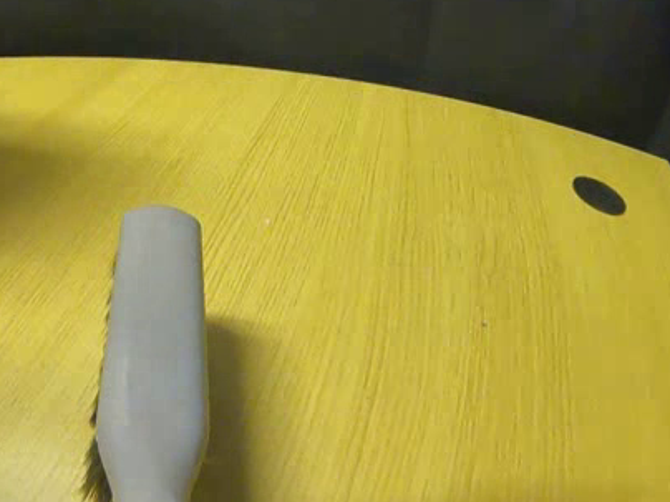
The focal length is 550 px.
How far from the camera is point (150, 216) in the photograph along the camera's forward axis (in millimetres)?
170

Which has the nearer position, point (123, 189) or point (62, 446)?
point (62, 446)

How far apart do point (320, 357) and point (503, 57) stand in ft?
1.370

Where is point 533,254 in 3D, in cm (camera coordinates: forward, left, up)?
(32.7, -12.9, 0.0)

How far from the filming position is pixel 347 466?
0.631 ft

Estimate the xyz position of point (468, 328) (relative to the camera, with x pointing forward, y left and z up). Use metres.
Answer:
(0.265, -0.070, -0.043)

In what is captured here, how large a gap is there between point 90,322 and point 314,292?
111 mm

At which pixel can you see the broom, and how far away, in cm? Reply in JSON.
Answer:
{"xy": [151, 348], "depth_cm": 13.4}

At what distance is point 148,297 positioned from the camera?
146mm

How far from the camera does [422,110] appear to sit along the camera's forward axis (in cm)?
47.2

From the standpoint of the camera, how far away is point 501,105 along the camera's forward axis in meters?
0.523

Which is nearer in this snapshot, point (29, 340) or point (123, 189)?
point (29, 340)

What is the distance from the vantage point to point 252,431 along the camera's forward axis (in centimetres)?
19.7

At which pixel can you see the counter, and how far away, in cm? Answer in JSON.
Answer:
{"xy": [417, 348], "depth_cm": 24.9}

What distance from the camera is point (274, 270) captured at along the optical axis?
27.5 centimetres

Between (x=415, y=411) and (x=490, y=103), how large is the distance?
0.413 m

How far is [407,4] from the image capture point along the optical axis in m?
0.466

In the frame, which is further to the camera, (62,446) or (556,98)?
(556,98)

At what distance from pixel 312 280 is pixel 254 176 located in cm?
10.9
